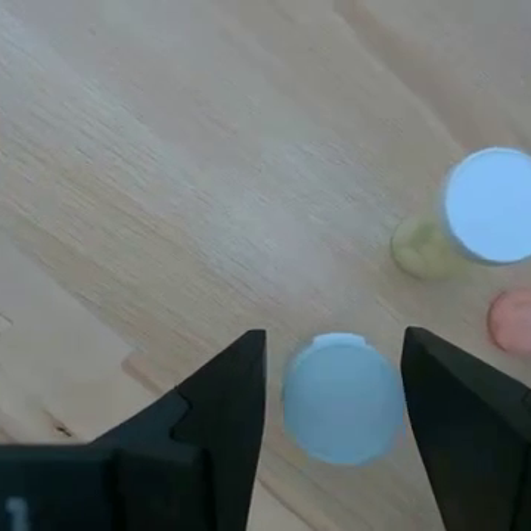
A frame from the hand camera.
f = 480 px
(1) Which horizontal direction in the frame leads the yellowish bottle at x=484, y=214 to the pale-blue-capped bottle at x=339, y=397?
Solution: left
(2) The yellowish bottle at x=484, y=214 doesn't move. Which direction in the frame, up or down, does the pale-blue-capped bottle at x=339, y=397 have to travel to reach it?
Solution: up
